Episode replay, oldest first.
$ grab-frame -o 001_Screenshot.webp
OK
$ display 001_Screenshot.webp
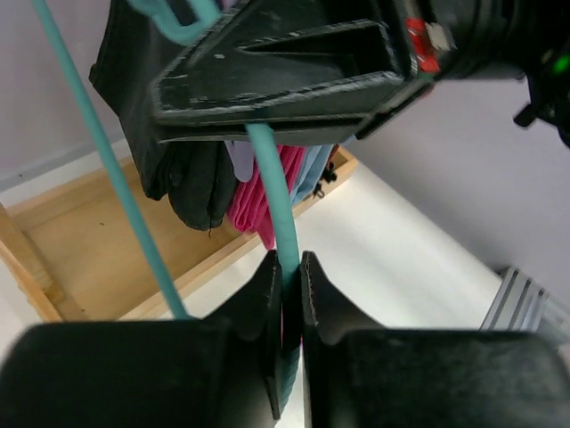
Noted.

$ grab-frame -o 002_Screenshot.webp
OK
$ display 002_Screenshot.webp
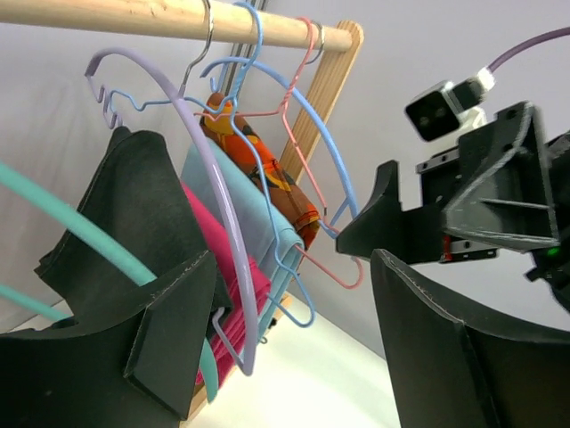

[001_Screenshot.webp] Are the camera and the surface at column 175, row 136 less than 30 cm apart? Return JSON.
{"answer": true}

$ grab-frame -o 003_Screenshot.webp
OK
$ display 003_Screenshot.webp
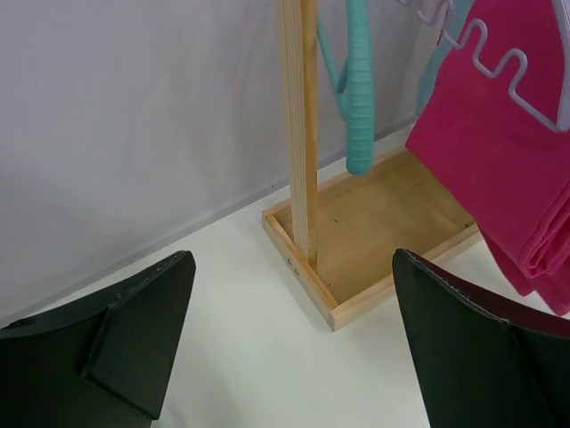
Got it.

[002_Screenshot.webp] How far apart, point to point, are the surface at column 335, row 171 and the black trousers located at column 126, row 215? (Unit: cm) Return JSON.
{"answer_cm": 48.8}

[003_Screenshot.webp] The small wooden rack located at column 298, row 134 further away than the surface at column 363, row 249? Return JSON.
{"answer": false}

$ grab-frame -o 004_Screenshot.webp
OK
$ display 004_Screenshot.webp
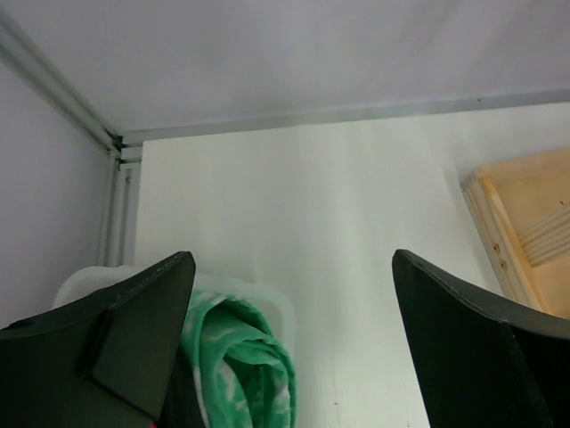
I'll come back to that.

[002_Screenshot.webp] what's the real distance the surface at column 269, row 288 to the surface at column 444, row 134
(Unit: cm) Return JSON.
{"answer_cm": 22.6}

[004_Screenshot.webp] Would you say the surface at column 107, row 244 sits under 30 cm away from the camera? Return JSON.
{"answer": false}

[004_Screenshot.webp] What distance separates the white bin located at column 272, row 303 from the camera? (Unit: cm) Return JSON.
{"answer_cm": 36.9}

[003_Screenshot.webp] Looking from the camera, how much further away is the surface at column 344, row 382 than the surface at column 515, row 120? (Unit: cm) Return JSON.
{"answer_cm": 12.7}

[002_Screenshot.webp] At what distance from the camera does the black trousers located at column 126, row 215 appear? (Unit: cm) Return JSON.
{"answer_cm": 33.9}

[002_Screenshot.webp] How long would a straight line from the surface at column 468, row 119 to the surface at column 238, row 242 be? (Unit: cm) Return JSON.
{"answer_cm": 22.4}

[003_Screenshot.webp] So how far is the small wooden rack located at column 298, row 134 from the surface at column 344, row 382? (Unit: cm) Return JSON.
{"answer_cm": 35.0}

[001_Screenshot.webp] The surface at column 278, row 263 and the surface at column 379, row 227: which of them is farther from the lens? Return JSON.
{"answer": "surface at column 379, row 227"}

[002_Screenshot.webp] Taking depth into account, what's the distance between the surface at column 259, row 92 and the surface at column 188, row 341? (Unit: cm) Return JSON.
{"answer_cm": 71.9}

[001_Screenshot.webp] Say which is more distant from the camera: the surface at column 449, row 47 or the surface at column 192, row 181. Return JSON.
{"answer": "surface at column 192, row 181"}

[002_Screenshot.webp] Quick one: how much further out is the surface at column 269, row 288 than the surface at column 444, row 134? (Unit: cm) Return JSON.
{"answer_cm": 5.0}

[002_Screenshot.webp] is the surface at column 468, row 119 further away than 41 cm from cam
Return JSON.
{"answer": false}

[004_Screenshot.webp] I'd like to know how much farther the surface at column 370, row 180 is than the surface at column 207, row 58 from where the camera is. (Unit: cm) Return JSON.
{"answer_cm": 7.4}

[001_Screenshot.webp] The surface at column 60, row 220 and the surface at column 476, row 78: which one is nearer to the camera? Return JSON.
{"answer": "surface at column 476, row 78"}

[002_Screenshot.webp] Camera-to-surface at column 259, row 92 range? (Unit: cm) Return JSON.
{"answer_cm": 76.2}

